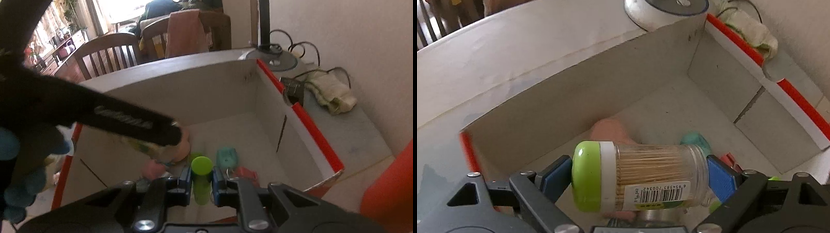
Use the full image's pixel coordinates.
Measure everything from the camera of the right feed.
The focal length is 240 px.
Prompt: Estimate the toothpick jar @ (640,178)'s real width, not how big it looks in the image. [centimeters]
Response: 3.8 cm.

Prompt: I'd like to know the distance between the toothpick jar @ (640,178) and the counter @ (517,45). [centimeters]
Response: 31.7 cm.

Prompt: Tell me which of the toothpick jar @ (640,178) and the counter @ (517,45) is more distant from the lens.
Response: The counter.

Prompt: Give me the depth of the open red-and-white cardboard box @ (799,108). [centimeters]
Response: 20.7 cm.

